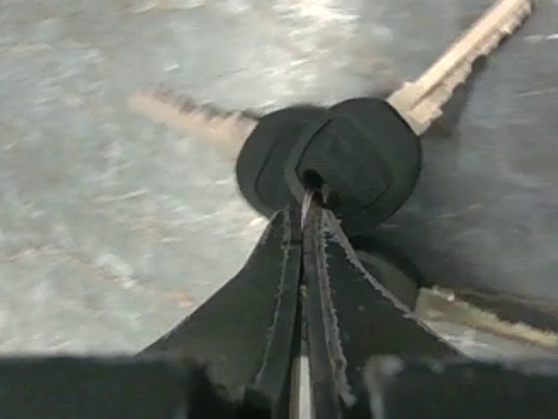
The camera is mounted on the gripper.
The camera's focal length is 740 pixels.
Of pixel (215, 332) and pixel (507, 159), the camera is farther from pixel (507, 159).
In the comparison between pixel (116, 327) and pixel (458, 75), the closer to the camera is pixel (458, 75).
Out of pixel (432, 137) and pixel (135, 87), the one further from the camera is pixel (135, 87).
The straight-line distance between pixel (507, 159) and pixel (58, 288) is 5.2 inches.
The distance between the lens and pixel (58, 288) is 8.5 inches.
